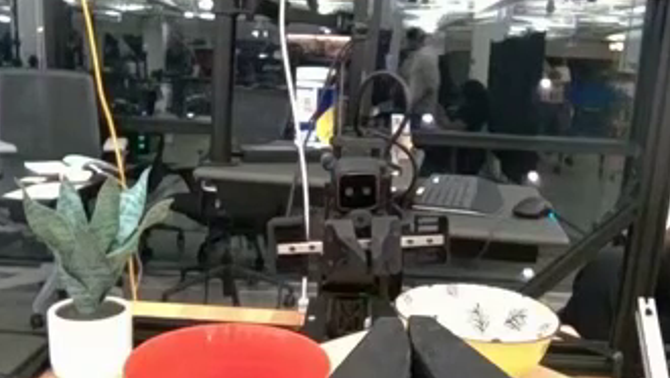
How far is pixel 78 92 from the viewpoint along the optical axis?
347.6 cm

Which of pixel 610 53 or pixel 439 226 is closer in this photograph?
pixel 439 226

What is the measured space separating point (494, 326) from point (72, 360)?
20.70 inches

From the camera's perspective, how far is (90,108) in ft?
11.400

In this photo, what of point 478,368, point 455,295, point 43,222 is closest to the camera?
point 478,368

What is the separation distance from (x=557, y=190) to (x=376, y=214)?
3157 mm

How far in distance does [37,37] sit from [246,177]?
2.769m

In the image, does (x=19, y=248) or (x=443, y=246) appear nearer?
(x=443, y=246)

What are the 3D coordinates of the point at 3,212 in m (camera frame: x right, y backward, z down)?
(-1.098, -2.180, 0.079)

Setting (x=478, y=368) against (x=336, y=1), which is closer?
(x=478, y=368)

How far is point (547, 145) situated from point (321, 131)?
1.912 meters

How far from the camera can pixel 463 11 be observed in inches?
141.29

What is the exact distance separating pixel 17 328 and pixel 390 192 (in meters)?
3.218

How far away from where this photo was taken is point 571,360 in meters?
0.888

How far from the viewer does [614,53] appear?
140.47 inches

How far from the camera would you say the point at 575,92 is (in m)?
3.596

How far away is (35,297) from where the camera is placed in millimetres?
3741

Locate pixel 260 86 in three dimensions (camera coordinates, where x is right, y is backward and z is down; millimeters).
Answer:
(-377, -3403, -519)

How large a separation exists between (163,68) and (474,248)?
9.005 feet

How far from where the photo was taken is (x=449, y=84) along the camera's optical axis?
363.3cm

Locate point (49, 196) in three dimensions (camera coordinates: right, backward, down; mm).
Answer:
(-967, -2238, 26)

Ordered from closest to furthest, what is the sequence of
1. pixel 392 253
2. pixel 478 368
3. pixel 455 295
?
pixel 478 368
pixel 455 295
pixel 392 253

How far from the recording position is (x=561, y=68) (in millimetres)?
3590
